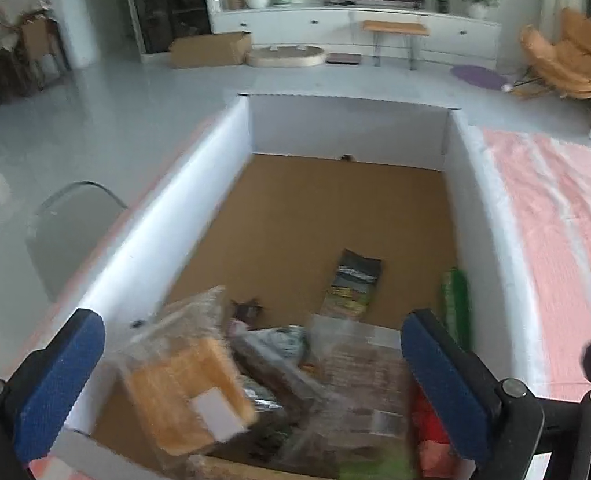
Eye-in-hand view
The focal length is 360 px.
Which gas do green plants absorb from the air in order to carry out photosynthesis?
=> Green plants absorb carbon dioxide for photosynthesis.
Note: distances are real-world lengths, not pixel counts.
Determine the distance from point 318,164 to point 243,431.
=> Roughly 362 millimetres.
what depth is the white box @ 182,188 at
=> Looks like 338 millimetres.
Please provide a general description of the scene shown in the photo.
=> An open container with white sides and a brown base holds a jumble of items, several of them in clear plastic packaging. Two dark blue gripper pads appear in the foreground at the left and right. Behind the container is a room with a pale floor, white furniture and other furnishings.
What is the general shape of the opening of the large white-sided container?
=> Roughly rectangular
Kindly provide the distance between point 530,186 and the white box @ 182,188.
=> My estimate is 478 millimetres.
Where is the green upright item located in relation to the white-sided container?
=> Inside it, next to its right wall
